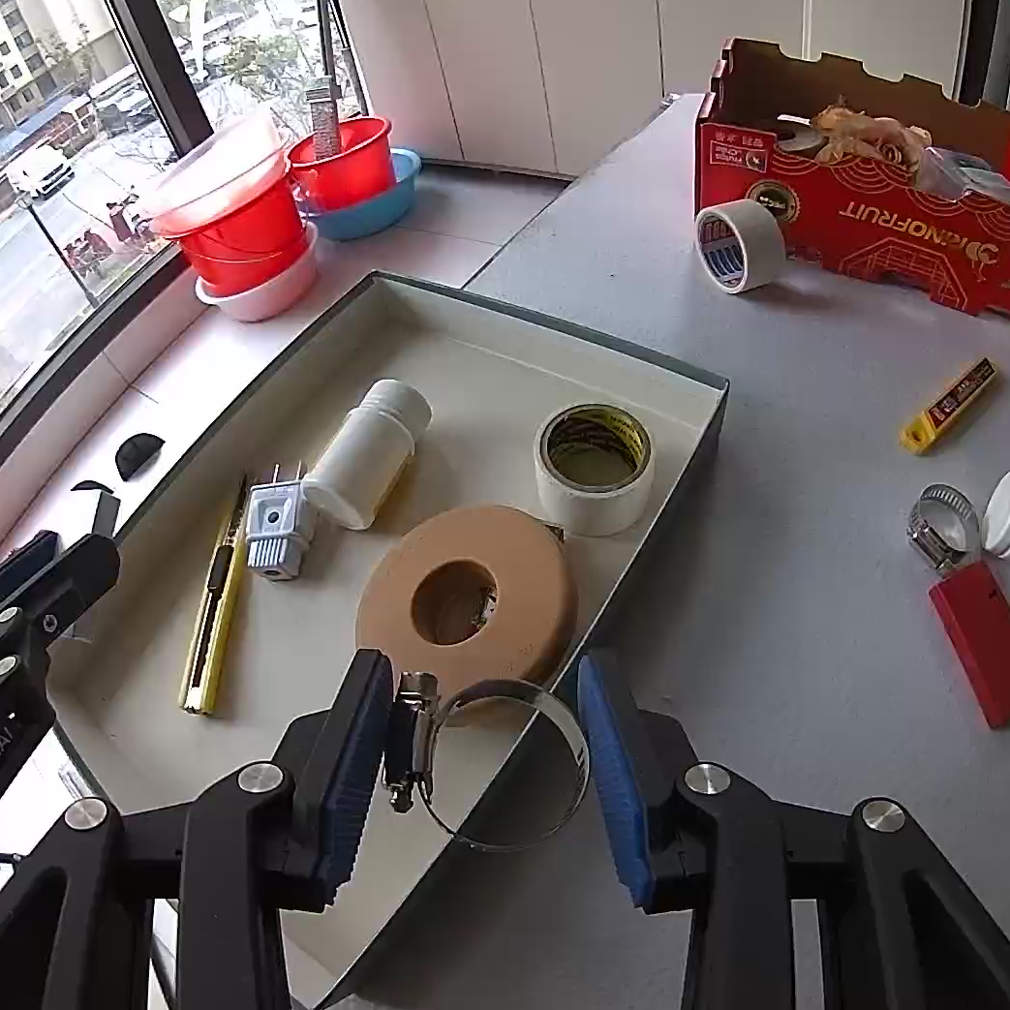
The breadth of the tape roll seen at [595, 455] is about 4.5 cm.
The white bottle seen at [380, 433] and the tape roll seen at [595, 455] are 9.2 cm apart.
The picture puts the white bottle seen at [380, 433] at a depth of 24.7 cm.
